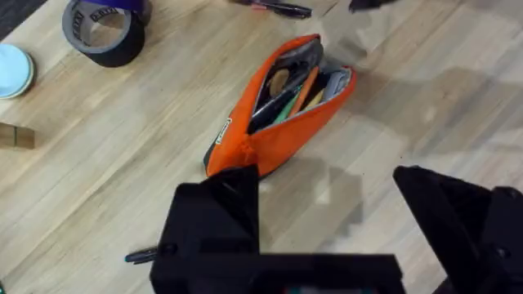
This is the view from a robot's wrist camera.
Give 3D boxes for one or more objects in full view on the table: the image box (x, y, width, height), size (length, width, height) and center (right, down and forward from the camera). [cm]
- orange pencil case: [203, 34, 152, 142], [21.8, 10.1, 9.7], [2.5, -3.8, 38.1] cm

